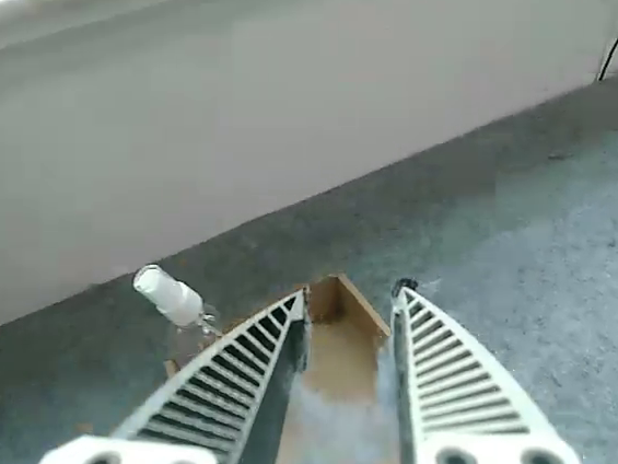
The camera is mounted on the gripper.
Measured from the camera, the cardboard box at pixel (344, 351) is 394 mm away.
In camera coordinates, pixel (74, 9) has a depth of 337 mm.
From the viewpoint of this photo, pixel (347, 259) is 471 mm away.
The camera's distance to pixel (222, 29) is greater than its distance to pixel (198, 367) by 303 mm.
